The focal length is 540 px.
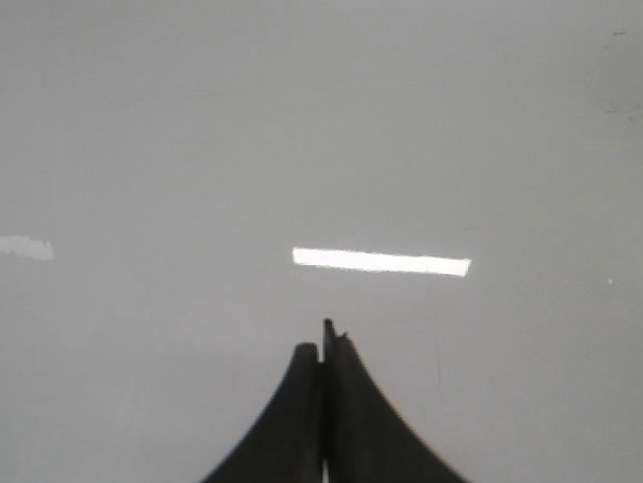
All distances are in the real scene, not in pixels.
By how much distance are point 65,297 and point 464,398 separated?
273 mm

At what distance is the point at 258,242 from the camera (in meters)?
0.37

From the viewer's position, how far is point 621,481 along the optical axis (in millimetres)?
345

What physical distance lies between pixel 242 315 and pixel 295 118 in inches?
5.66

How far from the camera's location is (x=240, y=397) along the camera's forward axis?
0.36 m

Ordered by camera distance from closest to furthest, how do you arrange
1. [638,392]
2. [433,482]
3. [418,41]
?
[433,482], [638,392], [418,41]

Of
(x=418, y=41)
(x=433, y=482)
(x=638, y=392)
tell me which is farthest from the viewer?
(x=418, y=41)

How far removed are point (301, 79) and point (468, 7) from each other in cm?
13.3

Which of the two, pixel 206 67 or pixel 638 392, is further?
pixel 206 67

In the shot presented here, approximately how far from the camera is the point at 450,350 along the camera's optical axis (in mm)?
357

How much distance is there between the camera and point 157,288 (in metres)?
0.37

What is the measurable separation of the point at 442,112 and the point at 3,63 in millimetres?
323

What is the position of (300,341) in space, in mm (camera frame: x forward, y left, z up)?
(360, 14, -66)

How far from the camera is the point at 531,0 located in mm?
396

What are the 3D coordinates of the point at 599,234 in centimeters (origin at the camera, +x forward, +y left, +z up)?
(36.7, -18.6, 0.4)

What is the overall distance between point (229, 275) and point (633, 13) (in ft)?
1.13

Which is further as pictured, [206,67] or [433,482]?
[206,67]

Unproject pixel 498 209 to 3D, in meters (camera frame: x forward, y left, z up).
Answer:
(0.371, -0.120, 0.022)

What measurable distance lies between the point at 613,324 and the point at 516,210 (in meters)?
0.10

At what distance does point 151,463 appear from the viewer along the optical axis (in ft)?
1.16

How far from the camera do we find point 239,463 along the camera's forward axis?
71mm

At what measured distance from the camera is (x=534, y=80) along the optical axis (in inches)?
15.20
